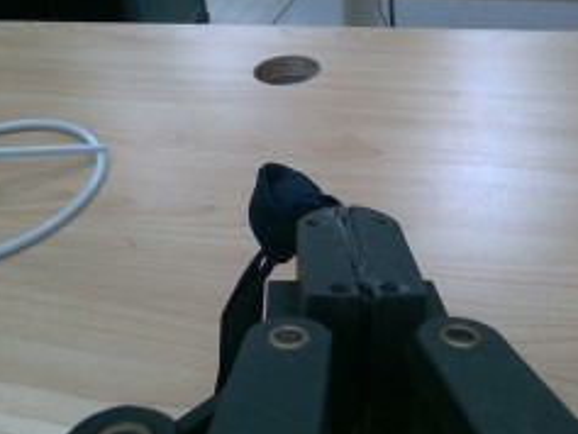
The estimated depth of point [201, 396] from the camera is 19.5cm.
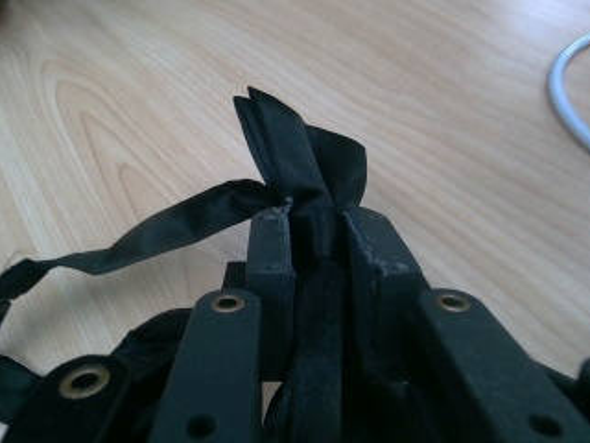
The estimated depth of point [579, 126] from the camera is 17.2cm.
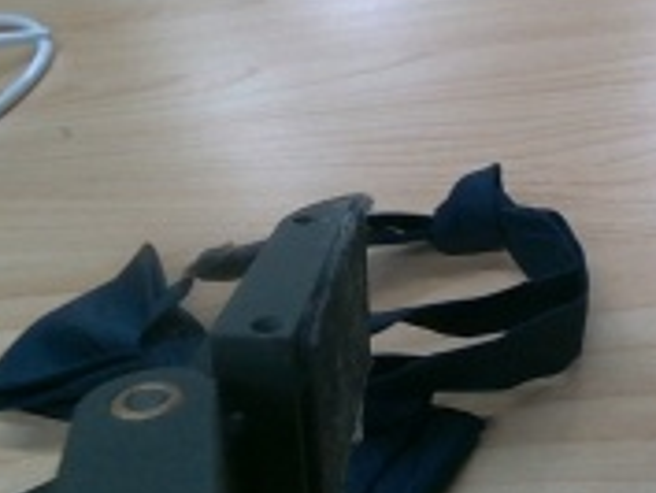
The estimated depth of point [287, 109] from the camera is 27.6cm.
